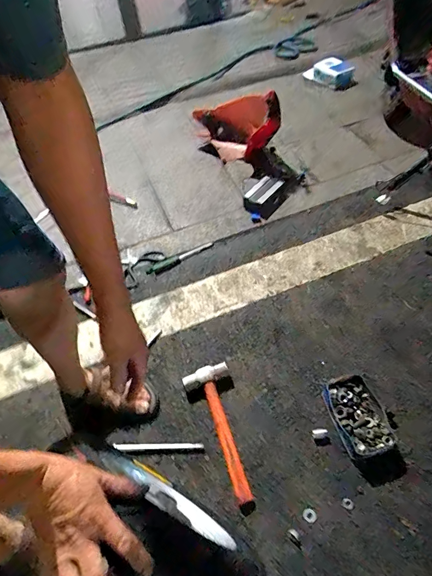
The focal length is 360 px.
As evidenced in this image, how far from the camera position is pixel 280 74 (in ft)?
6.587

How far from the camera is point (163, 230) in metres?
1.298

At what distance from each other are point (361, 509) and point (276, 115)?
128.1cm

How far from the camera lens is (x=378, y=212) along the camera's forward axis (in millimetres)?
1231

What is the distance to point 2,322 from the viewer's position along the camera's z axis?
1077 millimetres

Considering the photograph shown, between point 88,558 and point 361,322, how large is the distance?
33.14 inches

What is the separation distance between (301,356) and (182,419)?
13.52 inches

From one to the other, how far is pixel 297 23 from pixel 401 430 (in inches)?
96.43

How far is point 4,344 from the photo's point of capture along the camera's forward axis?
105.3cm

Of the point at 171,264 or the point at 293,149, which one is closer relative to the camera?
the point at 171,264

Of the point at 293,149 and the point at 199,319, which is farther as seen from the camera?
the point at 293,149

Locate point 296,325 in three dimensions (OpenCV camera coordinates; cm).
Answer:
(22.8, 10.8, 100.0)

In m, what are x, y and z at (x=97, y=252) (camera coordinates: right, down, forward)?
(-0.143, -0.042, 0.458)

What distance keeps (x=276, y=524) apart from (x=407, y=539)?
0.255 m

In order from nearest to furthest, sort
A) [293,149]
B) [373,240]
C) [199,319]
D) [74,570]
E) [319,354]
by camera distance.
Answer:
[74,570] → [319,354] → [199,319] → [373,240] → [293,149]

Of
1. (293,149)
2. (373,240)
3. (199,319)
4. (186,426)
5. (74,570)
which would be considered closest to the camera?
(74,570)

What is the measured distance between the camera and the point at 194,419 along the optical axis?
0.850 meters

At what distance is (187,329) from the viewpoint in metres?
1.027

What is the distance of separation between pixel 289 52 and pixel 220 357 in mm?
1906

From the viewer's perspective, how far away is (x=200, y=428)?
32.76 inches

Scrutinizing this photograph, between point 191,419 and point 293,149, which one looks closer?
point 191,419

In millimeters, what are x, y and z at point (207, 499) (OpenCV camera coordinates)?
(-18, 451, 739)

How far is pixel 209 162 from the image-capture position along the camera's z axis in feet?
4.936
